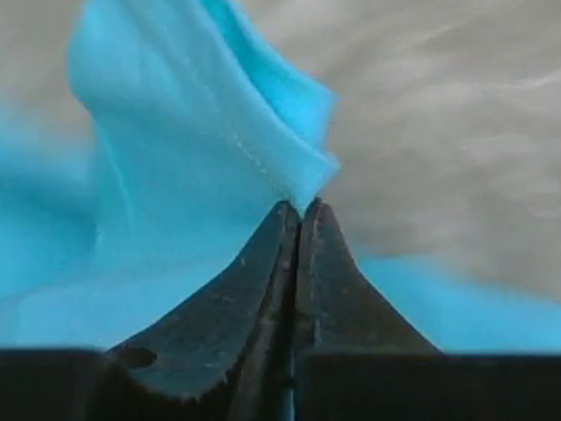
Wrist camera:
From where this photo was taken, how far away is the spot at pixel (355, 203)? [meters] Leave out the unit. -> 0.360
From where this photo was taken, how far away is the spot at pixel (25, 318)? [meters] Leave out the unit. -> 0.311
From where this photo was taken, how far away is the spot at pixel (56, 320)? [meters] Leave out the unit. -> 0.306
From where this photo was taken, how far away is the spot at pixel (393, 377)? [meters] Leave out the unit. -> 0.034
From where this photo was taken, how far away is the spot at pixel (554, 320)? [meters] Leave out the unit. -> 0.380
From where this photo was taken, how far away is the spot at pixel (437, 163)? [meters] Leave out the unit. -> 0.367
